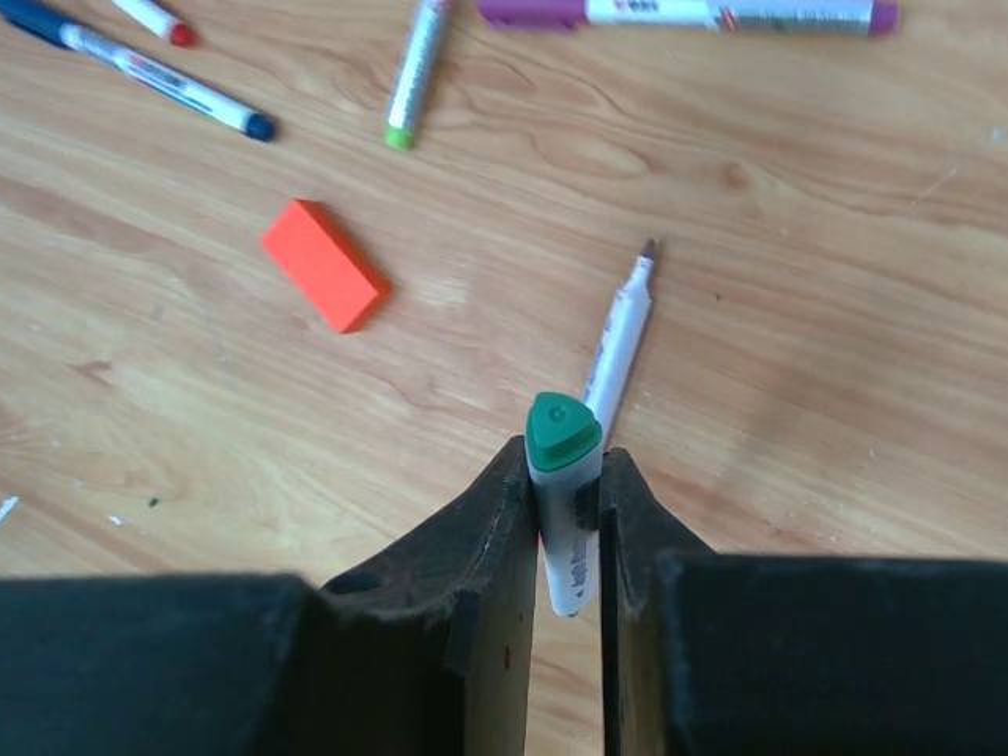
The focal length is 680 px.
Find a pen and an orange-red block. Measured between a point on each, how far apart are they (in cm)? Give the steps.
Pen: pixel (174, 85), depth ~ 26.7 cm
Orange-red block: pixel (312, 251), depth ~ 26.0 cm
Offset in the image plane ~ 9.0 cm
Depth offset = 26.7 - 26.0 = 0.7 cm
Distance = sqrt(offset in the image plane**2 + depth offset**2) = sqrt(9.0**2 + 0.7**2) = 9.0 cm
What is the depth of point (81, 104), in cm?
29.0
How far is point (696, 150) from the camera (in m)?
0.24
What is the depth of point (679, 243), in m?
0.24
